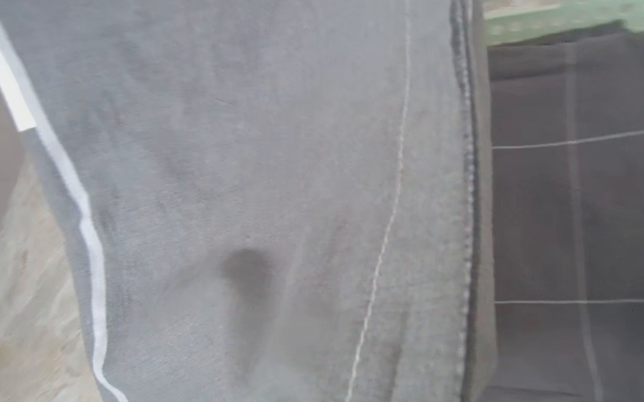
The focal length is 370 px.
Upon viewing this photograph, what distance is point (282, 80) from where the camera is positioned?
0.146m

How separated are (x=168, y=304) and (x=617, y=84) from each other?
282 millimetres

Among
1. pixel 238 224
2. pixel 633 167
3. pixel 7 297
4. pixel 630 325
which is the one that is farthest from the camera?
pixel 7 297

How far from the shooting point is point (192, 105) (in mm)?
161

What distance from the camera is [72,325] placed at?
0.487 metres

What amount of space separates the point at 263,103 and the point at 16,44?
91mm

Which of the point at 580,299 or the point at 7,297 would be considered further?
the point at 7,297

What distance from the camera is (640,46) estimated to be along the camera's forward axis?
0.213m

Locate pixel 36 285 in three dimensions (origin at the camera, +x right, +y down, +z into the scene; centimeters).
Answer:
(-36.6, 10.7, 54.6)

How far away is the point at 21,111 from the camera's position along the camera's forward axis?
0.549ft

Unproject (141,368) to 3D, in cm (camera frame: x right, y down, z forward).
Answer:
(-7.0, 6.3, 15.5)

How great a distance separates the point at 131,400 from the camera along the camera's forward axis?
156mm

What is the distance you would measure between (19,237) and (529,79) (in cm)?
68.0

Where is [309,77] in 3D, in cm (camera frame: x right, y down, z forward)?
(-0.3, -4.1, 14.0)

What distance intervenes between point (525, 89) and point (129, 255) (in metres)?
0.250

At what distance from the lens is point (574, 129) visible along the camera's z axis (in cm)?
22.0

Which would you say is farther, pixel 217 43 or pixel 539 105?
pixel 539 105

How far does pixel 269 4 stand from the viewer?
0.489 ft

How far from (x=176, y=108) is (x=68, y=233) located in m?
0.066

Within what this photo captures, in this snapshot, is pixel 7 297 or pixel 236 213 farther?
pixel 7 297

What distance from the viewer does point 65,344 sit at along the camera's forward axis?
48.2 centimetres

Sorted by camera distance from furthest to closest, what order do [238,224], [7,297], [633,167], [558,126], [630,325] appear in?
[7,297] > [558,126] > [633,167] > [630,325] > [238,224]

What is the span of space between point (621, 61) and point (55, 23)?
300 mm
